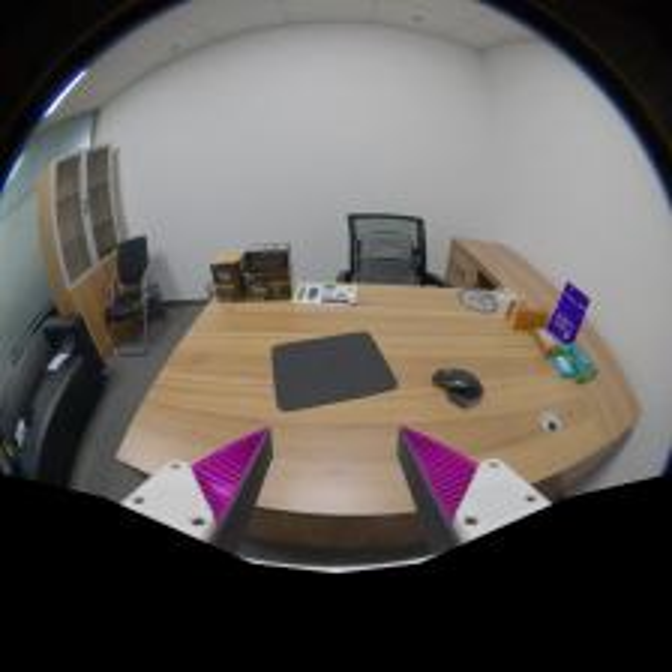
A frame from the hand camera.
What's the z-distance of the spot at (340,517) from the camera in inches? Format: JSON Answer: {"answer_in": 13.3}
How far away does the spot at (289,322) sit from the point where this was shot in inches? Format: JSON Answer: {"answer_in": 29.0}
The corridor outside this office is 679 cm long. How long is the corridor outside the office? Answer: The corridor outside the office is 679 cm long.
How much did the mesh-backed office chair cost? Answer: Can't tell from the photo
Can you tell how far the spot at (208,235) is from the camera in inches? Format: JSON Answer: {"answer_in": 74.0}
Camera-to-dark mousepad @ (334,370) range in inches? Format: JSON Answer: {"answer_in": 23.0}
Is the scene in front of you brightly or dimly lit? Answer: Brightly and fairly evenly lit
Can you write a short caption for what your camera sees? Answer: A gripper with magenta-lined fingers faces a wooden office desk in a white-walled room.
